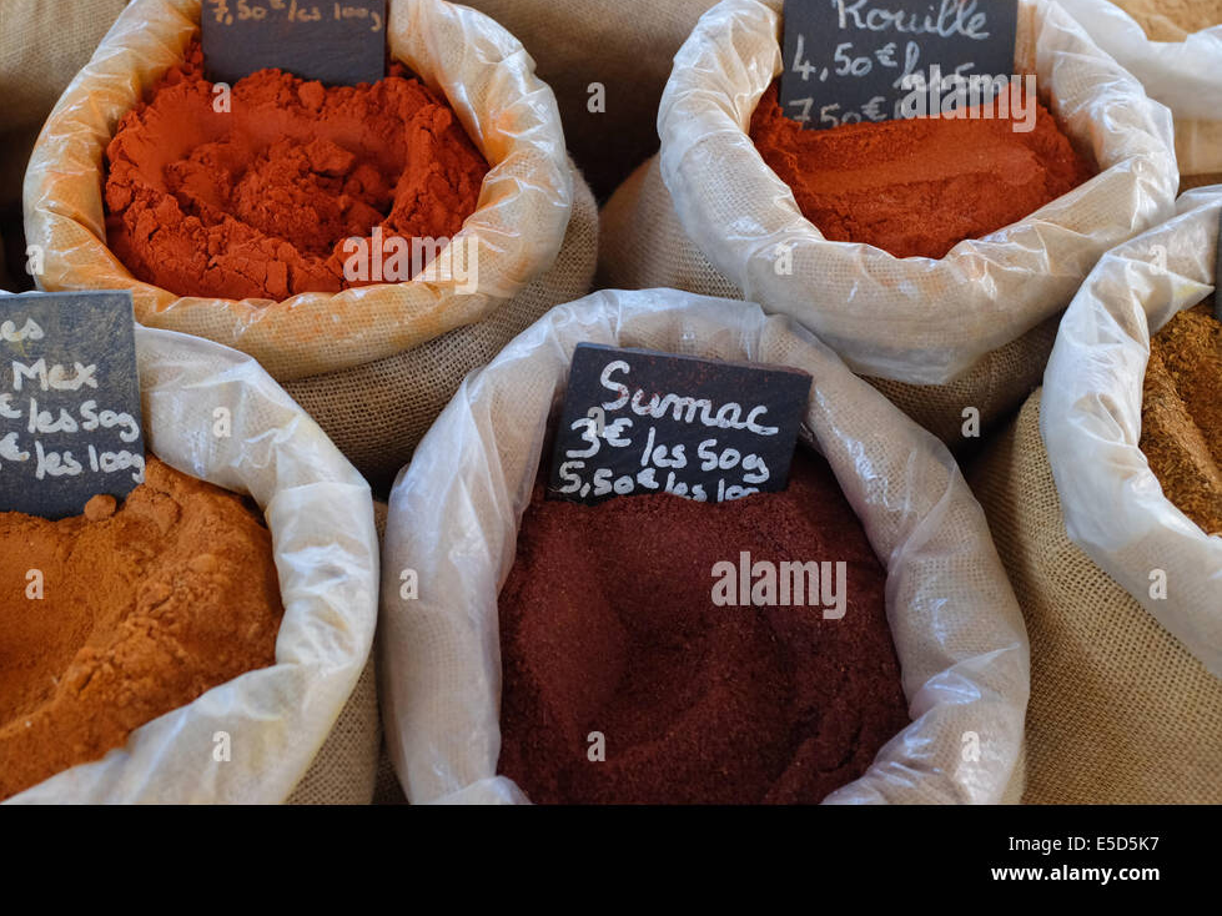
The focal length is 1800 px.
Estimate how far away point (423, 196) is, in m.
0.995
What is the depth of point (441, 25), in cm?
106.2
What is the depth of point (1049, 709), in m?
0.847
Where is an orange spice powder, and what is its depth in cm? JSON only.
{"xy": [918, 175], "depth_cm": 97.8}
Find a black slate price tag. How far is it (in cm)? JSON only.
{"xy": [675, 426], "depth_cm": 88.7}
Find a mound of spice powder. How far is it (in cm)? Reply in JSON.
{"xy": [15, 642], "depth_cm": 82.3}
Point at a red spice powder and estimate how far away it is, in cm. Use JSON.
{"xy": [690, 653], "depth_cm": 86.1}
